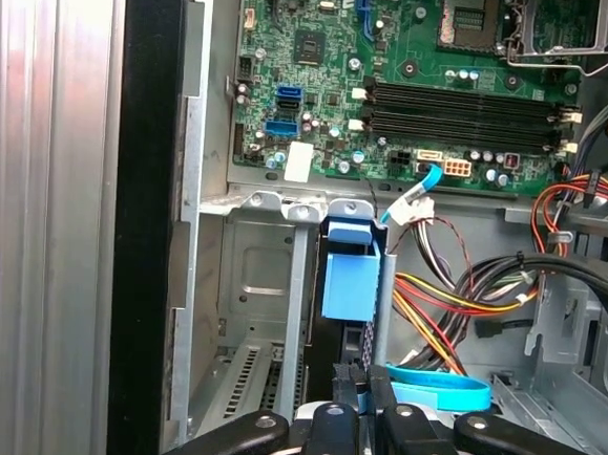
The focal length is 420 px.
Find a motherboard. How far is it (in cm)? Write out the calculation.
Position in the image: (389, 67)
Opposite edges: (239, 65), (580, 82)
Size in the image = √((580 - 239)² + (82 - 65)²) = 341 px
True size ≈ 24.1 cm
Depth = focal length · true size / size in the image = 420 · 24.1 / 341 = 29.7 cm
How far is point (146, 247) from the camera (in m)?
0.14
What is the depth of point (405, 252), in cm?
31.6
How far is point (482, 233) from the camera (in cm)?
32.0
